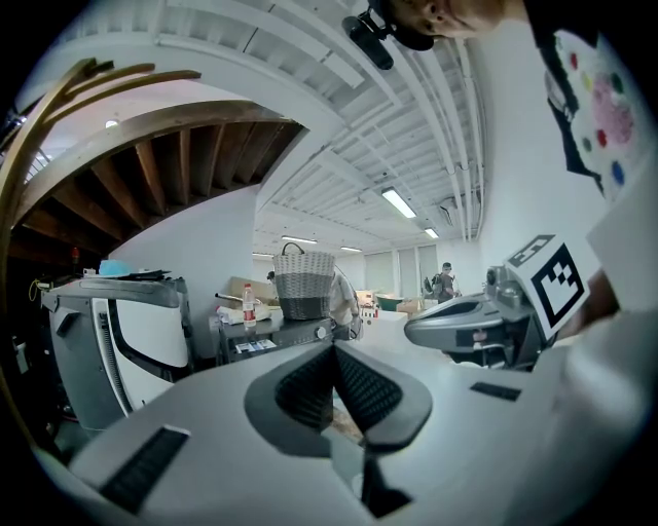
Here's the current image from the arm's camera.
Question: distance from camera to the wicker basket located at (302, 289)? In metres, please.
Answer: The distance between the lens and the wicker basket located at (302, 289) is 0.90 m.

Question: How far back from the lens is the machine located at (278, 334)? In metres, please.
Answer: The camera is separated from the machine located at (278, 334) by 0.67 m.

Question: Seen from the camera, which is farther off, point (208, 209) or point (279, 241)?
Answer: Checking point (208, 209) against point (279, 241), the farther from the camera turns out to be point (279, 241).

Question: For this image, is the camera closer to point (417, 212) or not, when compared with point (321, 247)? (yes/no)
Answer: yes

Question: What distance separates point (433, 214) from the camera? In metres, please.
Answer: Point (433, 214) appears at a camera distance of 3.09 m.

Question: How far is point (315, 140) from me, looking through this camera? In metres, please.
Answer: From where the picture was taken, point (315, 140) is about 1.23 m away.

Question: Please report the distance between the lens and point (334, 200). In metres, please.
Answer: From where the picture was taken, point (334, 200) is about 2.86 m away.

